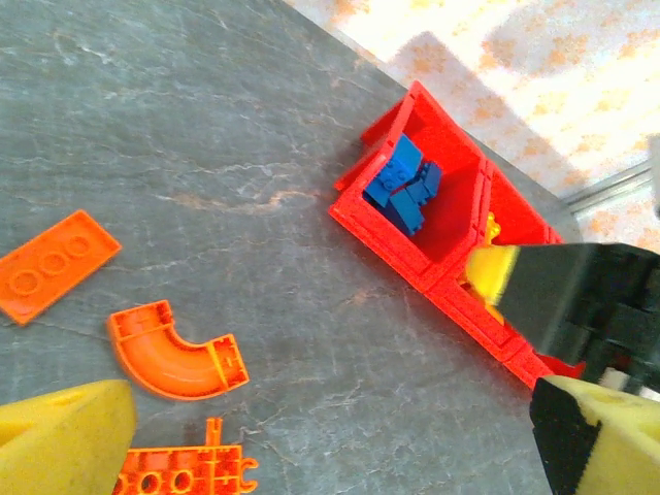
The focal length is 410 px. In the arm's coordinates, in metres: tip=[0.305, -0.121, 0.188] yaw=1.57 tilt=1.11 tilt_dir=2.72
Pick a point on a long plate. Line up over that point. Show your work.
Long plate: at (187, 475)
Where the gripper would land: (126, 441)
Error right in the picture ≈ 0.029 m
Error up in the picture ≈ -0.016 m
Picture right, in the arm's axes = (cos(yaw), sin(yaw)) = (cos(1.57), sin(1.57)) = (0.001, 1.000)
Picture up, in the arm's axes = (-sin(yaw), cos(yaw)) = (-1.000, 0.001)
Move = error right · picture right + error up · picture up = 0.029 · (0.001, 1.000) + (-0.016) · (-1.000, 0.001) = (0.016, 0.029) m
Goal = tip + move = (0.305, -0.121) + (0.016, 0.029) = (0.321, -0.092) m
Length of the move = √(0.016² + 0.029²) = 0.033 m
Lined up to begin with (within 0.02 m)? 0.033 ≥ 0.02, so no
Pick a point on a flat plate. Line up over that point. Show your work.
Flat plate: at (57, 263)
Where the gripper would land: (126, 441)
Error right in the picture ≈ -0.057 m
Error up in the picture ≈ 0.086 m
Picture right, in the arm's axes = (cos(yaw), sin(yaw)) = (cos(1.57), sin(1.57)) = (0.001, 1.000)
Picture up, in the arm's axes = (-sin(yaw), cos(yaw)) = (-1.000, 0.001)
Move = error right · picture right + error up · picture up = -0.057 · (0.001, 1.000) + 0.086 · (-1.000, 0.001) = (-0.086, -0.057) m
Goal = tip + move = (0.305, -0.121) + (-0.086, -0.057) = (0.219, -0.178) m
Length of the move = √((-0.086)² + (-0.057)²) = 0.103 m
Lined up to begin with (within 0.02 m)? 0.103 ≥ 0.02, so no
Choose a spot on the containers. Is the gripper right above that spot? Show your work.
Containers: at (387, 249)
Where the gripper would land: (126, 441)
Error right in the picture ≈ 0.173 m
Error up in the picture ≈ 0.158 m
Picture right, in the arm's axes = (cos(yaw), sin(yaw)) = (cos(1.57), sin(1.57)) = (0.001, 1.000)
Picture up, in the arm's axes = (-sin(yaw), cos(yaw)) = (-1.000, 0.001)
Move = error right · picture right + error up · picture up = 0.173 · (0.001, 1.000) + 0.158 · (-1.000, 0.001) = (-0.158, 0.173) m
Goal = tip + move = (0.305, -0.121) + (-0.158, 0.173) = (0.147, 0.052) m
Length of the move = √((-0.158)² + 0.173²) = 0.234 m
Lined up (within 0.02 m)? 0.234 ≥ 0.02, so no
